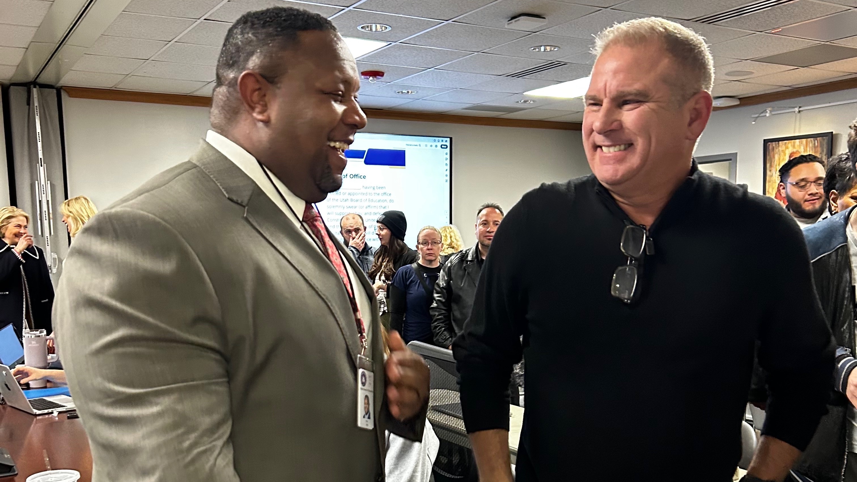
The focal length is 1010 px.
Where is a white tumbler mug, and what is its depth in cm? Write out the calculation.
Pixel: (37, 353)
Edge pixels: (34, 329), (41, 388)
Size in pixels = √((41 − 34)² + (388 − 329)²) = 59 px
Actual size ≈ 24.0 cm
Distance from the camera = focal length × actual size / size in pixels = 1010 × 24.0 / 59 = 410.8 cm
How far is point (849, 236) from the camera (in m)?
3.012
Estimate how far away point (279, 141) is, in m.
2.377
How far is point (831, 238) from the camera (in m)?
3.002
